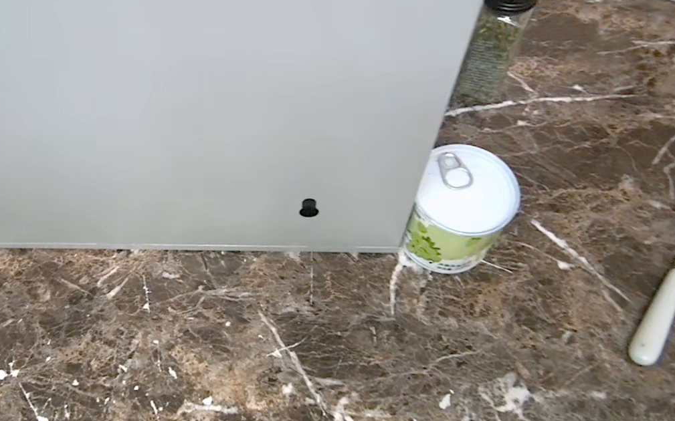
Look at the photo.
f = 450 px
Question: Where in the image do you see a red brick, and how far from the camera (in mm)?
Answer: red brick not visible

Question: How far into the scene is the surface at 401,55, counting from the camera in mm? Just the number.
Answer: 230

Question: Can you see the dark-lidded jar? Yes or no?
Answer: yes

